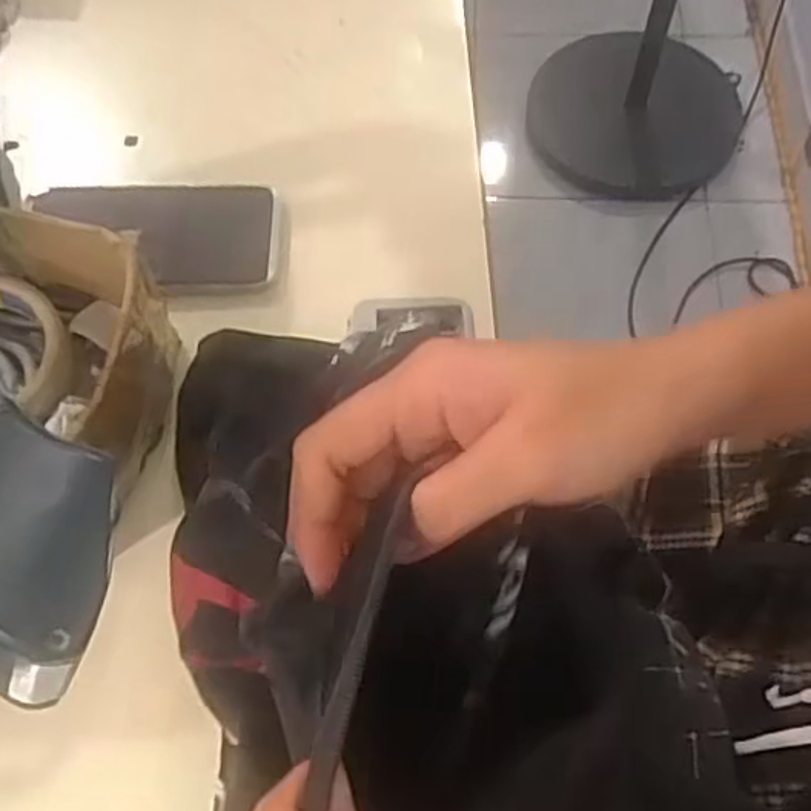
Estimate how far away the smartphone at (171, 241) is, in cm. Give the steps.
Edge pixels: (33, 210), (280, 210)
Physical span parallel to the image plane ≈ 15.1 cm
Span in pixels = 280 - 33 = 247 px
Focal length ≈ 870 px
Depth = focal length · physical span / span in pixels = 870 · 15.1 / 247 = 53.2 cm
